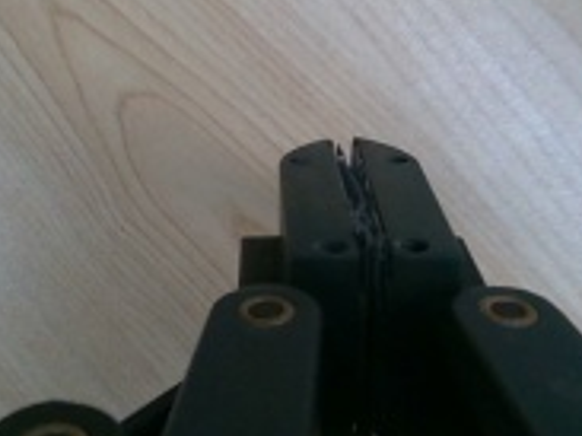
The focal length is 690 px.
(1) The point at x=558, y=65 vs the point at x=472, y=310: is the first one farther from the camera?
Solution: yes
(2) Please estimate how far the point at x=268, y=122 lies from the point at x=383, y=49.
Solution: 0.034m
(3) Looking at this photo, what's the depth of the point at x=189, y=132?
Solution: 0.175m
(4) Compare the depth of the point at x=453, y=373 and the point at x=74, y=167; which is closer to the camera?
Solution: the point at x=453, y=373
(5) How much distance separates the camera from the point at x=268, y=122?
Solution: 0.174m
